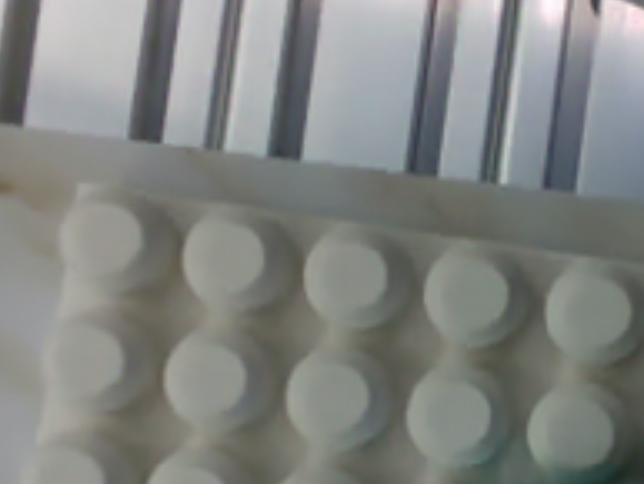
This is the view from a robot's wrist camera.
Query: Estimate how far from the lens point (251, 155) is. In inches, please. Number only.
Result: 17.3
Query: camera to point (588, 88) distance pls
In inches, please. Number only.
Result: 17.0
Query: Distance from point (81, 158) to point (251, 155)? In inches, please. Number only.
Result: 1.9
